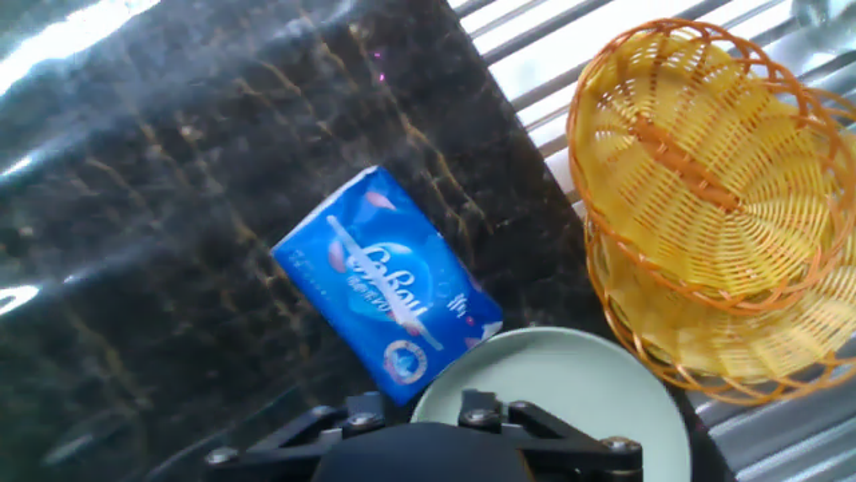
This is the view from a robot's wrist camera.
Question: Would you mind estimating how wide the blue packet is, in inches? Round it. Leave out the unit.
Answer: 4

